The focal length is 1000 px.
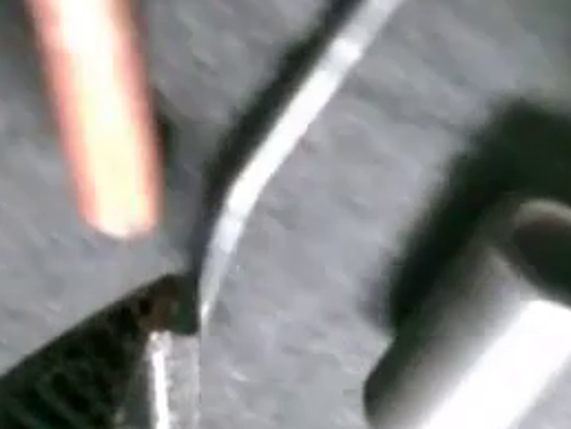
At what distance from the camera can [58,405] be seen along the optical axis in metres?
0.104

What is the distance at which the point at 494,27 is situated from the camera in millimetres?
112

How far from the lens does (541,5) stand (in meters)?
0.110

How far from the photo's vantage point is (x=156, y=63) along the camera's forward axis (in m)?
0.119

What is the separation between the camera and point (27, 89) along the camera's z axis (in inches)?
4.89

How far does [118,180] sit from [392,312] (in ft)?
0.150

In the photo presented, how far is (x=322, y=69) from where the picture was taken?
118 mm

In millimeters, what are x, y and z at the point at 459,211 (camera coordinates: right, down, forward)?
(22, -1, 130)

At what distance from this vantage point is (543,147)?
12.3cm

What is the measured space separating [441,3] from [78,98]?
4.2cm

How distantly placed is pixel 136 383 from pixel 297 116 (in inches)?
1.46

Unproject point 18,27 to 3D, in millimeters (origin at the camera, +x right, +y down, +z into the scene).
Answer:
(-32, -22, 118)

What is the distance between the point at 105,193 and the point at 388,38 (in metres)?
0.039

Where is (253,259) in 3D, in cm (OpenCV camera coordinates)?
(-0.4, 0.6, 14.0)

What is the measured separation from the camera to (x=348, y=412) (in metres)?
0.161

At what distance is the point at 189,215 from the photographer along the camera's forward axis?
0.136m

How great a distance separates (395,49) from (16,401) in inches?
2.23
